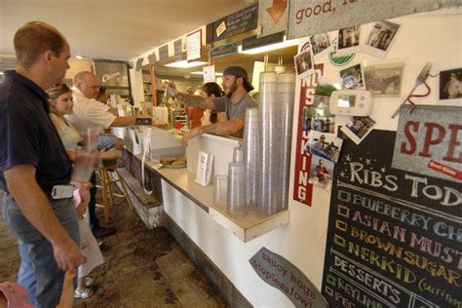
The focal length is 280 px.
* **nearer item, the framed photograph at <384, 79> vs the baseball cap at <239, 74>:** The framed photograph
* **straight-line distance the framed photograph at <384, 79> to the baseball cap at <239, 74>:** 4.3 feet
